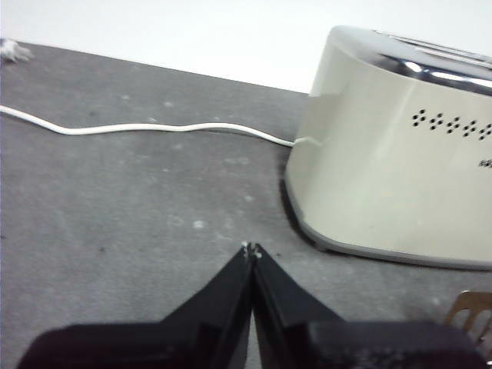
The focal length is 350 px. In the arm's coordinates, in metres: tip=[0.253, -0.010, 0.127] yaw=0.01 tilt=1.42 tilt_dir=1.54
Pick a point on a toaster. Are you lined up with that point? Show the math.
Toaster: pixel (399, 161)
Going straight down, the gripper lands: below the picture
Offset right in the picture ≈ 0.112 m
Offset up in the picture ≈ 0.131 m
Picture right, in the arm's axes = (cos(yaw), sin(yaw)) = (cos(0.01), sin(0.01)) = (1.000, 0.010)
Picture up, in the arm's axes = (-sin(yaw), cos(yaw)) = (-0.010, 1.000)
Move = offset right · picture right + offset up · picture up = 0.112 · (1.000, 0.010) + 0.131 · (-0.010, 1.000) = (0.111, 0.132) m
New position = tip + move = (0.253, -0.010) + (0.111, 0.132) = (0.364, 0.122) m
Length of the move = √(0.111² + 0.132²) = 0.172 m
Lined up (within 0.02 m)? 0.172 ≥ 0.02, so no
